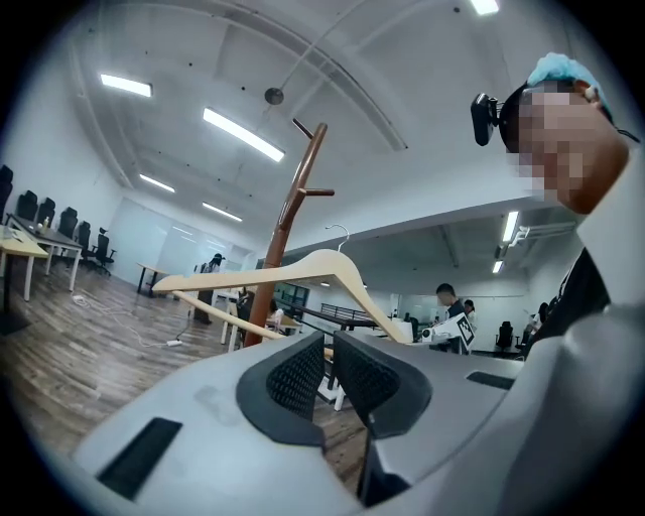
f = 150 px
Relative to the camera, the spot at (419, 209) sits at a depth of 4.8ft.
Of the spot at (370, 221) and the spot at (326, 291), the one nearer the lens is the spot at (370, 221).
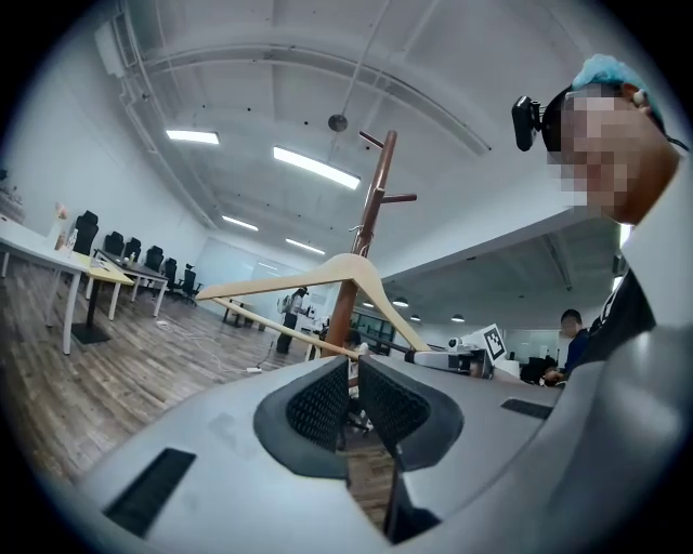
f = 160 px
Relative to the camera, the spot at (406, 168) sits at a depth of 7.5ft.
Of the spot at (244, 216) and the spot at (336, 194), the one nearer the lens is the spot at (336, 194).
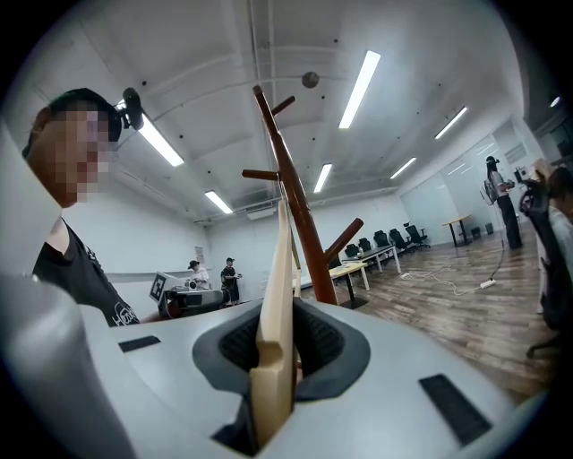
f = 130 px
Relative to the camera, the spot at (329, 203) sits at a depth of 15.4ft.
Of the spot at (353, 186) and the spot at (398, 298), the one nearer the lens is the spot at (398, 298).
